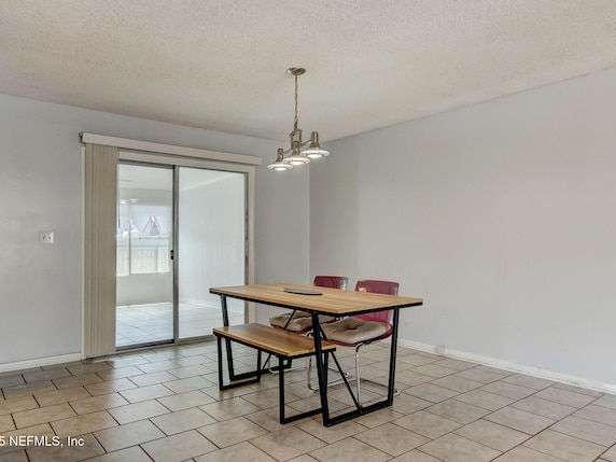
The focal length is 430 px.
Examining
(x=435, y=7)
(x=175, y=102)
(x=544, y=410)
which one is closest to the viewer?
(x=435, y=7)

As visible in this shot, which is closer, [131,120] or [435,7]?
[435,7]

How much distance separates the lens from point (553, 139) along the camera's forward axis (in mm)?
3613

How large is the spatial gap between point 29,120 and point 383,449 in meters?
4.16

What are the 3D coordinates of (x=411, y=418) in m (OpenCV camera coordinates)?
(0.68, 1.23, 2.80)

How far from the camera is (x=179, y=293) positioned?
489 cm

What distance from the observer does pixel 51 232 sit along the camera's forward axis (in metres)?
4.14

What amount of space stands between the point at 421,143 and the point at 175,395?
11.3 ft

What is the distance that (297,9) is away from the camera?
2487 millimetres

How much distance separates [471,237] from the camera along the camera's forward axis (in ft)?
13.8

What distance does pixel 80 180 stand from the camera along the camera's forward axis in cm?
430

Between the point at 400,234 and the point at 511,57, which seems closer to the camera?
the point at 511,57

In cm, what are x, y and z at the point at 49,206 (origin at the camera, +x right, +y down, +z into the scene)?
(-250, -24, 414)

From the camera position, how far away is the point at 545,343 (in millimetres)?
3624

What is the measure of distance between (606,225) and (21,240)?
5038mm

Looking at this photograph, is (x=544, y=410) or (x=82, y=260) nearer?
(x=544, y=410)

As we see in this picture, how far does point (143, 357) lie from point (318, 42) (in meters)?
3.42

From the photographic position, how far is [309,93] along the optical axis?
3928 mm

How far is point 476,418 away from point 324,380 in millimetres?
1042

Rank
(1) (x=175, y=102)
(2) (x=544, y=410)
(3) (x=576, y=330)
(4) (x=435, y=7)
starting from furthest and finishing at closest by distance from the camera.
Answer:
(1) (x=175, y=102) → (3) (x=576, y=330) → (2) (x=544, y=410) → (4) (x=435, y=7)

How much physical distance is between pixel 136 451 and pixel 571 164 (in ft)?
12.3

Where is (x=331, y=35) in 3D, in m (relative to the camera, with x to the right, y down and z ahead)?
(0.15, -1.28, 2.79)

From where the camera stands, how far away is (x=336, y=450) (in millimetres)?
2355
